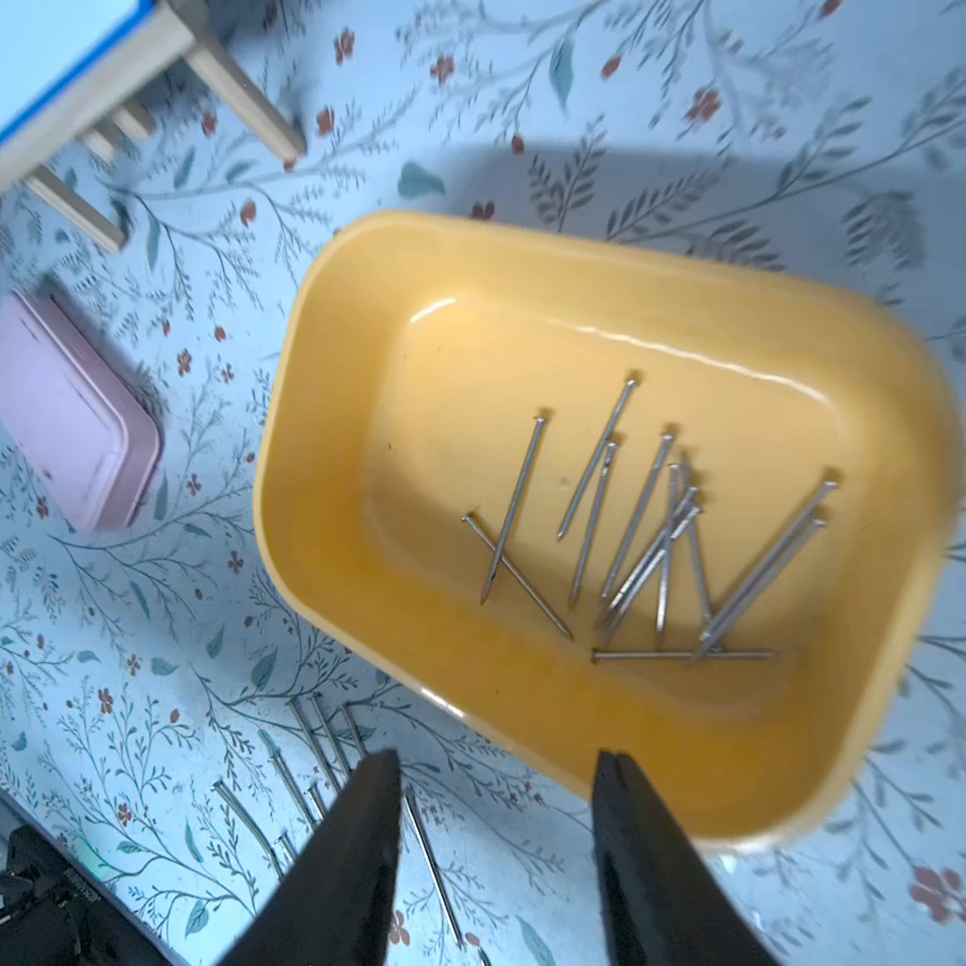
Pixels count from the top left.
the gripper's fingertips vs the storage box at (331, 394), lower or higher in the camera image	lower
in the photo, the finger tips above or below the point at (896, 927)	above
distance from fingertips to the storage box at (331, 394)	0.199 metres
